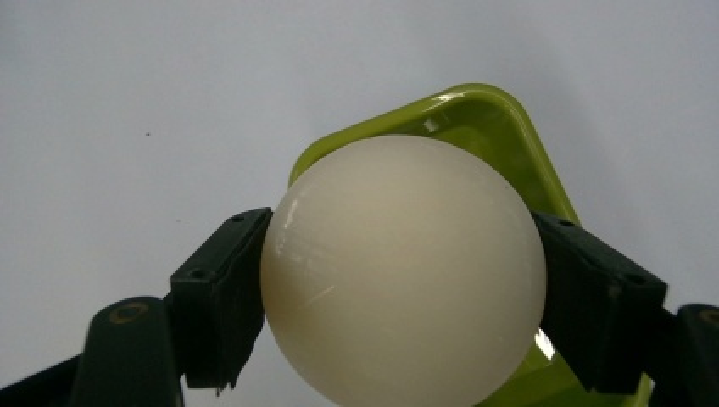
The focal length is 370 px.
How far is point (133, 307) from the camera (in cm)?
6.5
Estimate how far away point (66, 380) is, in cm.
5.7
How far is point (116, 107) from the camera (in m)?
0.180
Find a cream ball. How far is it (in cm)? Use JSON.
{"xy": [406, 275], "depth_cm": 7.2}
